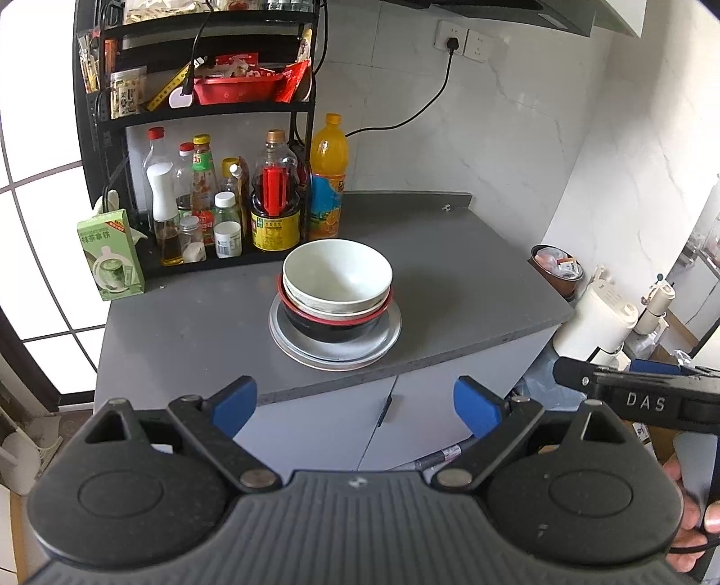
which one closer to camera, the grey counter at (450, 279) or the black rack at (203, 113)? Reply in plain English. Comparing the grey counter at (450, 279) and the black rack at (203, 113), the smaller distance from the camera belongs to the black rack.
Range to the white bowl at (338, 277) in centimeters? Reply in plain English. The distance from the camera to the white bowl at (338, 277) is 53.6 cm.
How far does the green carton at (110, 254) lie from the point of view of this shot in centimeters? Reply in plain English. The distance between the lens and the green carton at (110, 254) is 47.4 cm.
distance camera the pale plate at (387, 335)
I need it in centimeters. Reply in plain English. From the lens, the pale plate at (387, 335) is about 51.0 cm away.
Using depth, how far is the grey counter at (450, 279) from the green carton at (110, 254) in centimeters? Reply in plain English. The estimated distance from the green carton at (110, 254) to the grey counter at (450, 279) is 69.0 cm.
